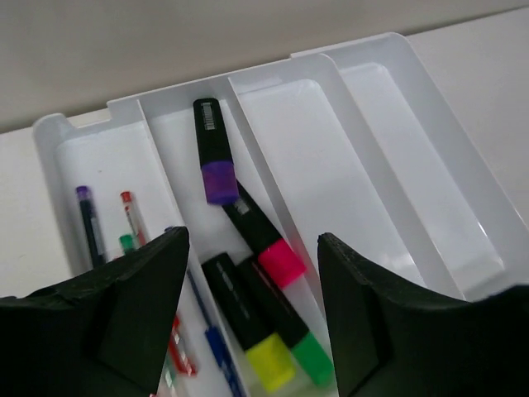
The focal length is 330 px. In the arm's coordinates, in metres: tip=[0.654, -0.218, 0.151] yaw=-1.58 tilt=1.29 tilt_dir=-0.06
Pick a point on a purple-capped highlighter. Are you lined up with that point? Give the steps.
Purple-capped highlighter: pixel (217, 169)
Spot straight below the gripper: (228, 277)
Error right in the picture ≈ -0.015 m
Error up in the picture ≈ 0.082 m
Picture right, in the arm's axes = (cos(yaw), sin(yaw)) = (cos(-1.58), sin(-1.58)) = (-0.009, -1.000)
Picture up, in the arm's axes = (-sin(yaw), cos(yaw)) = (1.000, -0.009)
Move = error right · picture right + error up · picture up = -0.015 · (-0.009, -1.000) + 0.082 · (1.000, -0.009) = (0.082, 0.014) m
Target = tip + move = (0.654, -0.218) + (0.082, 0.014) = (0.736, -0.204) m
Distance to move = √(0.082² + 0.014²) = 0.083 m
Lined up (within 0.02 m)? 0.083 ≥ 0.02, so no
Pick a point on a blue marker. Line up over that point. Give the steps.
Blue marker: pixel (219, 349)
Spot straight below the gripper: (228, 277)
Error right in the picture ≈ -0.004 m
Error up in the picture ≈ -0.051 m
Picture right, in the arm's axes = (cos(yaw), sin(yaw)) = (cos(-1.58), sin(-1.58)) = (-0.009, -1.000)
Picture up, in the arm's axes = (-sin(yaw), cos(yaw)) = (1.000, -0.009)
Move = error right · picture right + error up · picture up = -0.004 · (-0.009, -1.000) + (-0.051) · (1.000, -0.009) = (-0.051, 0.004) m
Target = tip + move = (0.654, -0.218) + (-0.051, 0.004) = (0.603, -0.214) m
Distance to move = √((-0.051)² + 0.004²) = 0.051 m
Already lined up (within 0.02 m)? 0.051 ≥ 0.02, so no
